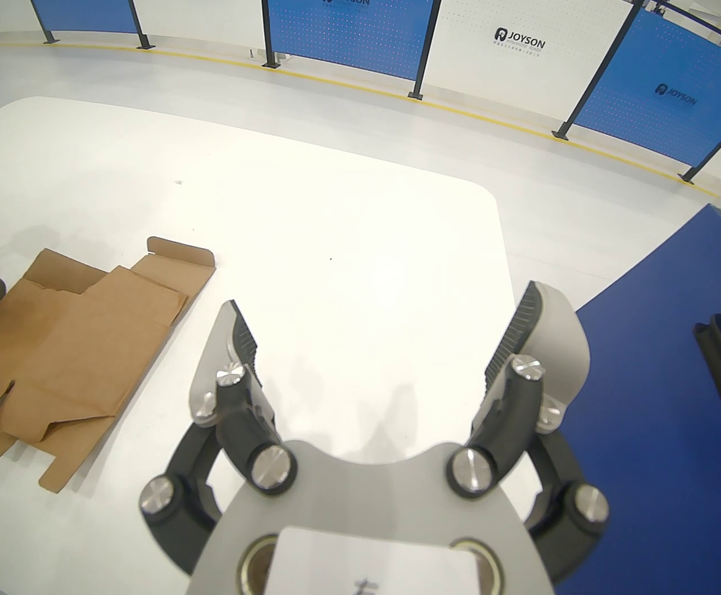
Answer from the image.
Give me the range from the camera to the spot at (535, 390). Roughly 2.8 inches from the viewpoint.
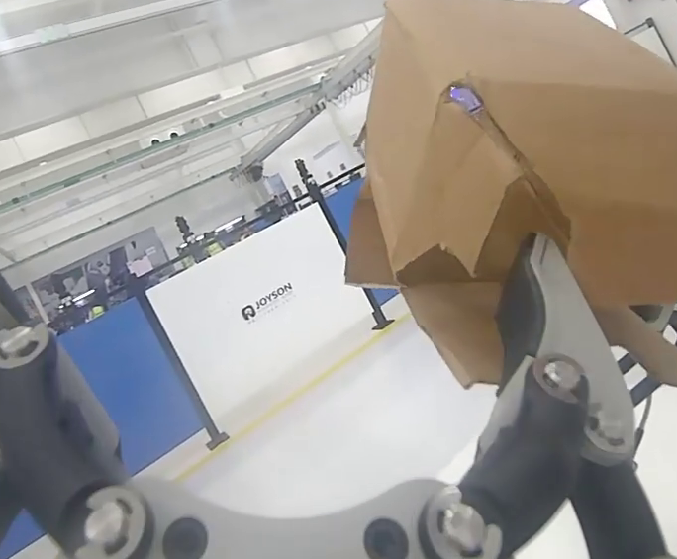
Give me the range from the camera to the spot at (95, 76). Roughly 194.2 inches from the viewpoint.
